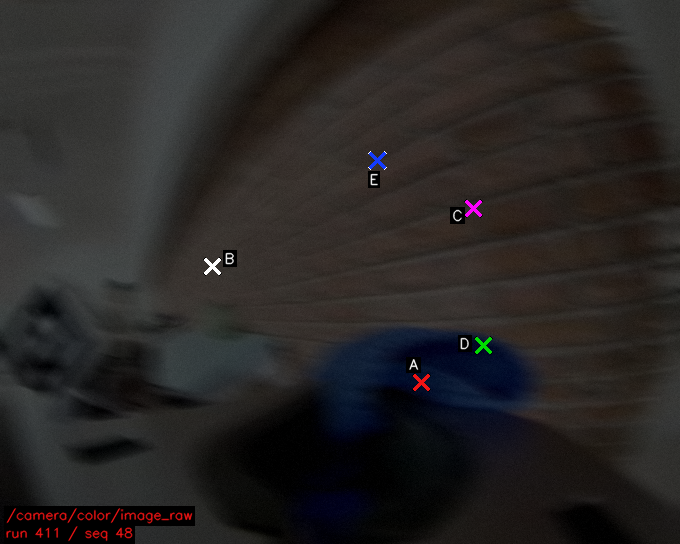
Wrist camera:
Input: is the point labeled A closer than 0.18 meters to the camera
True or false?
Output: true
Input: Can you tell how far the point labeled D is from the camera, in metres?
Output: ~0.100 meters
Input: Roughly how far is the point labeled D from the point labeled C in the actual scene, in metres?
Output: ~0.240 meters
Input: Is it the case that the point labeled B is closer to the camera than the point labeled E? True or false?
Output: false
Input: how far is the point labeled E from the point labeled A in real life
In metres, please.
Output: ~0.334 meters
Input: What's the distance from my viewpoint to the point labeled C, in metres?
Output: ~0.270 meters
